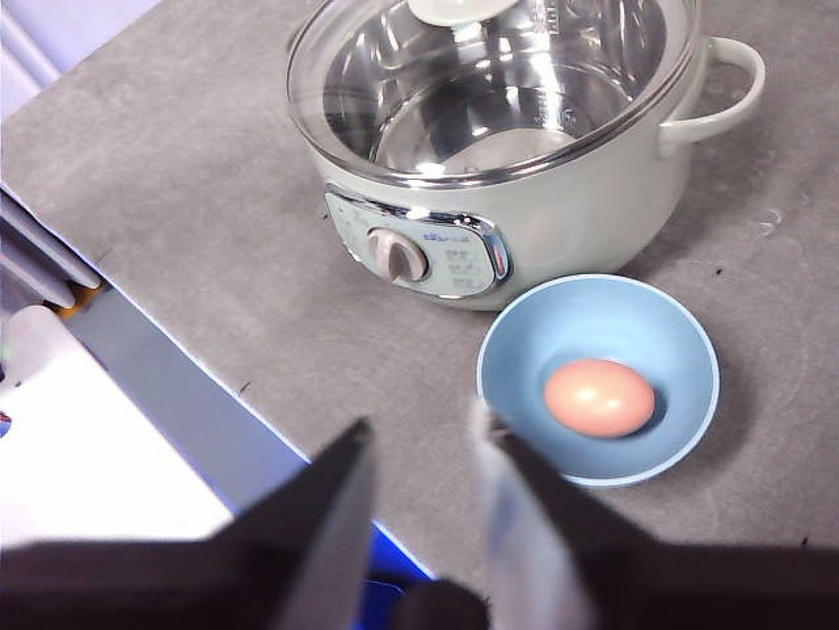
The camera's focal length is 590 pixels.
Prompt: If my eyes are on the egg located at (598, 397) and I'm where the camera is, should I glance right or left to spot the lid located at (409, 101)?
Response: Left

Prompt: If things can only be pushed leftward in the camera's view, which of the egg located at (598, 397) or the lid should be pushed to widen the gap between them?
Response: The lid

